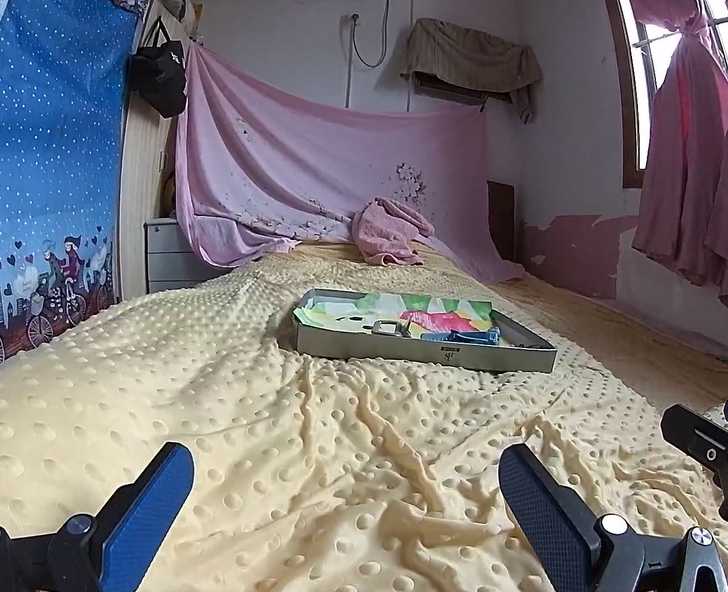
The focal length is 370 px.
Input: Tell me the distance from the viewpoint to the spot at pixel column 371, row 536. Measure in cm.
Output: Somewhere near 17.3 cm.
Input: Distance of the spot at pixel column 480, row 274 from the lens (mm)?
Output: Depth: 1661 mm.
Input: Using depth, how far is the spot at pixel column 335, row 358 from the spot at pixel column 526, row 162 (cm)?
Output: Just about 199.0 cm.
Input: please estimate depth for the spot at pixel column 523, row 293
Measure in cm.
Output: Depth: 143.0 cm.
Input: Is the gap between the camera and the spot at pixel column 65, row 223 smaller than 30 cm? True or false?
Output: False
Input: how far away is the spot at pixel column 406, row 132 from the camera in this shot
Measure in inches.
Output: 74.0 in, roughly.
